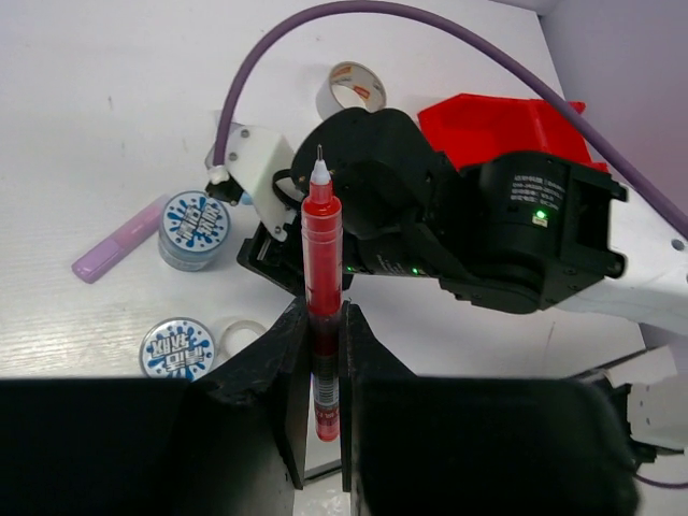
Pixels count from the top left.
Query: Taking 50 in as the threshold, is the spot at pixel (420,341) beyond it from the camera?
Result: Nope.
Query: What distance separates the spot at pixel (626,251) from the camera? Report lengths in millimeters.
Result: 211
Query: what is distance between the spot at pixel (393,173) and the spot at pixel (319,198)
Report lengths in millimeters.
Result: 114
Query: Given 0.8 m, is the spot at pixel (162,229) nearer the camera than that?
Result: Yep.
